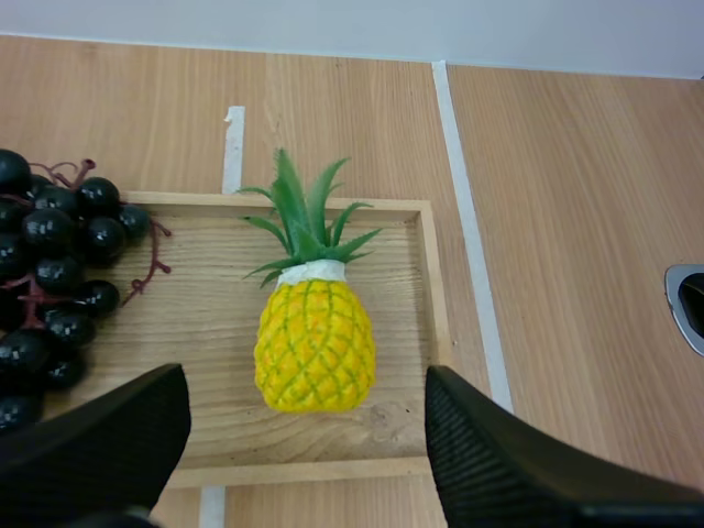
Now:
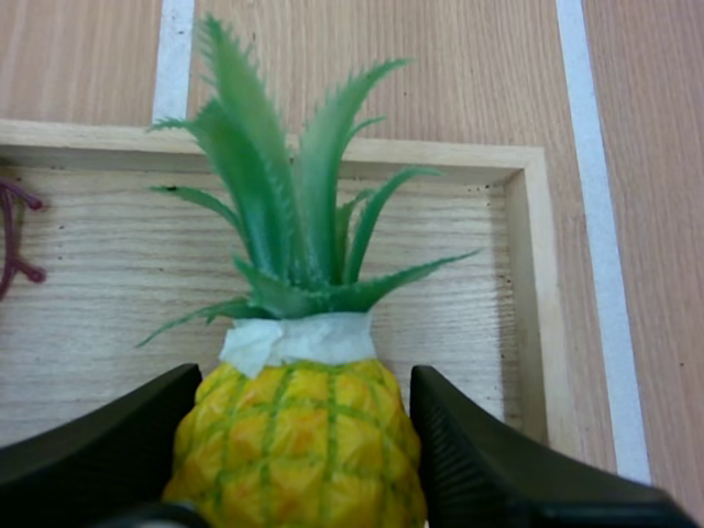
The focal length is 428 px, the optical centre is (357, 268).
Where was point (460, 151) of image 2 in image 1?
[387, 203]
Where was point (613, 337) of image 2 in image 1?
[482, 302]
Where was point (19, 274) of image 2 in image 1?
[157, 269]
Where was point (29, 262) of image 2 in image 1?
[162, 263]
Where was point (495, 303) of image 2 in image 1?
[411, 281]
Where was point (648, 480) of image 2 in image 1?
[506, 380]
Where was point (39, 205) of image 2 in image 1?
[169, 233]
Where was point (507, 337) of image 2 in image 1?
[419, 299]
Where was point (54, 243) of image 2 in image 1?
[175, 254]
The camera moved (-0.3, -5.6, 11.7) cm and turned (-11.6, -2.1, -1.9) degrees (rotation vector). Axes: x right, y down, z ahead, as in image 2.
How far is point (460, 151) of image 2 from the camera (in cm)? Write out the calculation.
In image 1: (387, 203)
Lens distortion: small
With the camera's turn undone = (387, 203) rotated by (11.6, 2.1, 1.9) degrees = (409, 111)
Shift in x = 409 - 460 = -51 px
Pixels from centre = 409 - 357 = 52 px
Depth = (focal length * move right - pixels from centre * move ahead) / shift = (428 * (-0.3) - 52 * 11.7) / (-51) = (-128.4 - 608.4) / (-51) = -736.8 / (-51) = 14.4 cm
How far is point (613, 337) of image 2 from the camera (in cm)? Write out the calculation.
In image 1: (482, 302)
Lens distortion: small
With the camera's turn undone = (482, 302) rotated by (11.6, 2.1, 1.9) degrees = (500, 219)
Shift in y = 219 - 337 = -118 px
Pixels from centre = 219 - 268 = -49 px
Depth = (focal length * move down - pixels from centre * move ahead) / shift = (428 * (-5.6) - (-49) * 11.7) / (-118) = (-2396.8 - (-573.3)) / (-118) = -1823.5 / (-118) = 15.5 cm
